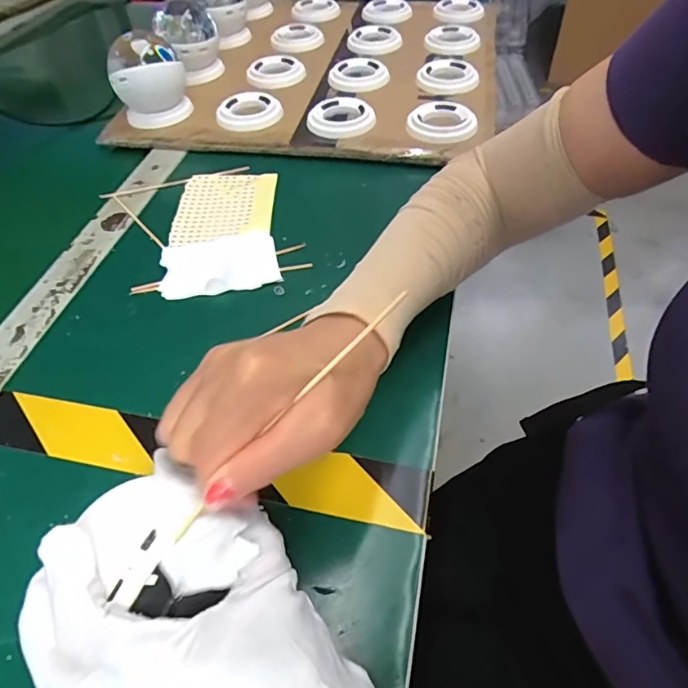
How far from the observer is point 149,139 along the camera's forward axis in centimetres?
56.6

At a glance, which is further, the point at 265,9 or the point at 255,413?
the point at 265,9

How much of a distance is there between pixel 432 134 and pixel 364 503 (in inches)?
15.23

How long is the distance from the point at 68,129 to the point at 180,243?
0.335m

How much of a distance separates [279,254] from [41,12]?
1.011 metres

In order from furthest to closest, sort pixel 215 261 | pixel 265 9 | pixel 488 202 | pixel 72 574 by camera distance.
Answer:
pixel 265 9
pixel 215 261
pixel 488 202
pixel 72 574

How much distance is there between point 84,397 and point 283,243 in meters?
0.198

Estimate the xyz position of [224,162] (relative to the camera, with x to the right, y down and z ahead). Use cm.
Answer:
(-12.8, -19.4, 54.0)

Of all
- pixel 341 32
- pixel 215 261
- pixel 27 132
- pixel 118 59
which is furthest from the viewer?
pixel 341 32

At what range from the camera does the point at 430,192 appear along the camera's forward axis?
346mm

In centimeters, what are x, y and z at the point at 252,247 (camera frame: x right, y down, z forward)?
(-7.7, -8.1, 42.7)

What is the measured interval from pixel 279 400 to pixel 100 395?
0.643 ft

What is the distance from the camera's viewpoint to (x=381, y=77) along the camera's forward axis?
2.026 ft

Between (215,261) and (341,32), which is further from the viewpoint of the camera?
(341,32)

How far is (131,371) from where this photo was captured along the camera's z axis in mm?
358

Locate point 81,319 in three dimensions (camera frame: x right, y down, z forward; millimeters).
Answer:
(-203, -19, 392)

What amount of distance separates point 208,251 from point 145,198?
0.129 m

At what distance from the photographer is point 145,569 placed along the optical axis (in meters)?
0.195

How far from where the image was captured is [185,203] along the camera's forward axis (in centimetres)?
48.7

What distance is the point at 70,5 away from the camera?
1112 mm

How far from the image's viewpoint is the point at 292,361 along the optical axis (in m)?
0.213

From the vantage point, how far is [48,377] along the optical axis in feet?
1.169

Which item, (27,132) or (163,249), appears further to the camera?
(27,132)
